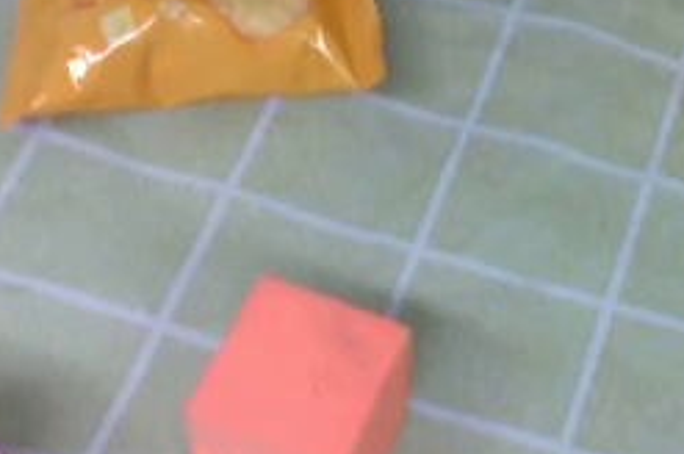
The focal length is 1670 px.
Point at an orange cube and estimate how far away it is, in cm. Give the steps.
Position in the image: (303, 400)
Opposite edges: (207, 370), (394, 440)
Apparent span = √((394 − 207)² + (440 − 370)²) = 200 px
Real span ≈ 4.4 cm
Distance from the camera = focal length × real span ÷ apparent span = 1670 × 4.4 ÷ 200 = 36.7 cm
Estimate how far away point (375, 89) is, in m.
0.427
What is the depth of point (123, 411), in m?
0.369
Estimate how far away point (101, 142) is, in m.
0.408
